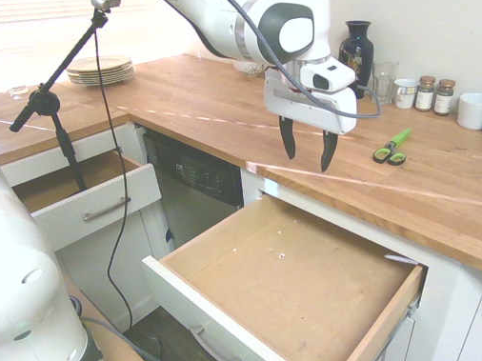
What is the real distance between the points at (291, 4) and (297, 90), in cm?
15.6
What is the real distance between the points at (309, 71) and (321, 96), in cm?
4.7
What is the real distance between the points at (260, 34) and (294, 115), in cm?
21.0
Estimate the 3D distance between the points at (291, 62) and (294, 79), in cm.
2.9
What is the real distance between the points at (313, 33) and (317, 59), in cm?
5.4
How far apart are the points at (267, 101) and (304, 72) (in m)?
0.142
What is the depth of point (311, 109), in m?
0.665
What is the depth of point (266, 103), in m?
0.738
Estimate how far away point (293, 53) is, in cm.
54.2
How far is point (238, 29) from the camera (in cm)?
53.0
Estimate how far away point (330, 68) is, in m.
0.616
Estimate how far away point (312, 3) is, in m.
0.559
